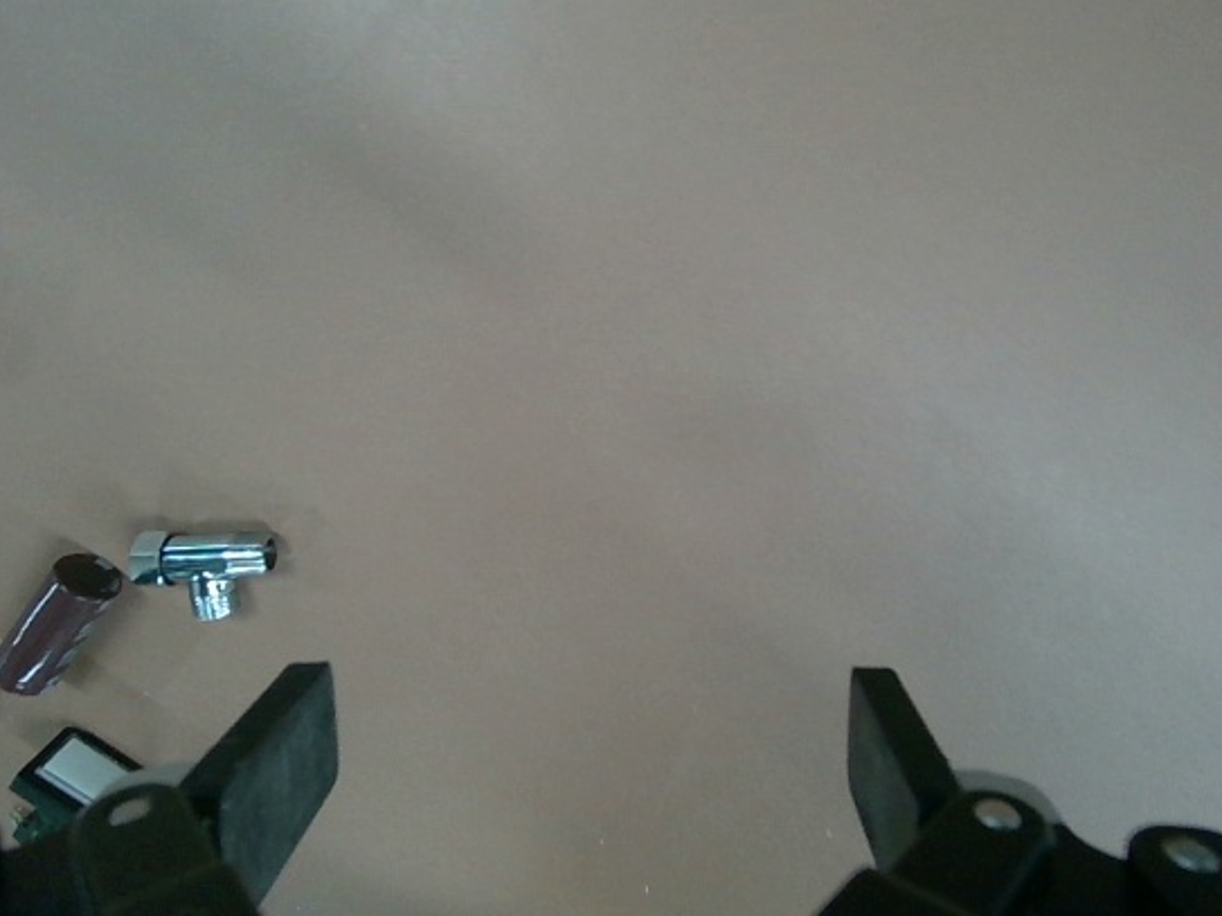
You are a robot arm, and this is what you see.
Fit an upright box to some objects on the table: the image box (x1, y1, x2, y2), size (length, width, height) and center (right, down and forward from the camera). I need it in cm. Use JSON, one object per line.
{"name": "chrome pipe fitting", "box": [128, 531, 277, 621], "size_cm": [6.1, 3.9, 2.1], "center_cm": [-18.1, 5.2, 40.7]}

